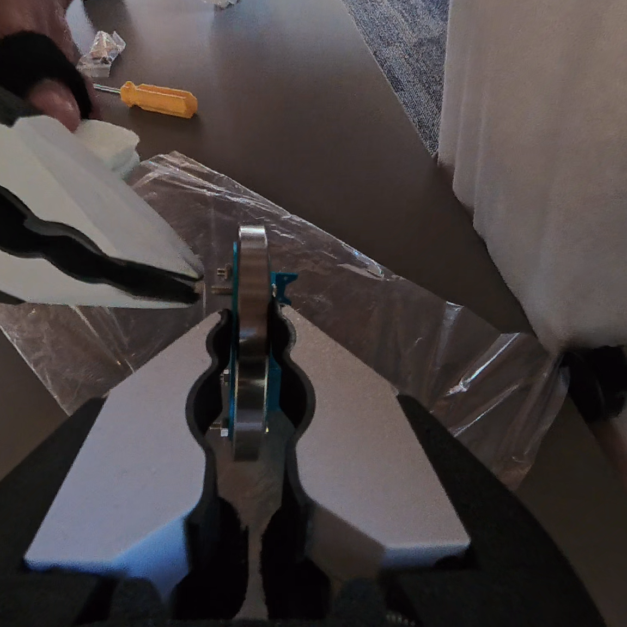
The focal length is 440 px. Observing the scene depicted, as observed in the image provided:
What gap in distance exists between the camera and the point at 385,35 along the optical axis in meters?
1.79

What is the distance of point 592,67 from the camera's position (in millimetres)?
162

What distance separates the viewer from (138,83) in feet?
1.24

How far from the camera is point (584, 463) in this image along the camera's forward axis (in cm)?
18.9

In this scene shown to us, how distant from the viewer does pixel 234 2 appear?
16.98 inches

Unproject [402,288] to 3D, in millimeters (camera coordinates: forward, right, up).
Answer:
(243, 44, 11)

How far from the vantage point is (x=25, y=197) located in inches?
4.88

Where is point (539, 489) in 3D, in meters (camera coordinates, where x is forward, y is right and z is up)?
(0.184, 0.089, -0.073)

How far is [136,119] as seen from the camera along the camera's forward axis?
0.35 meters

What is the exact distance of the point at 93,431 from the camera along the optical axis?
0.259 feet

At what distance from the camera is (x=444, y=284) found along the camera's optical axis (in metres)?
0.24
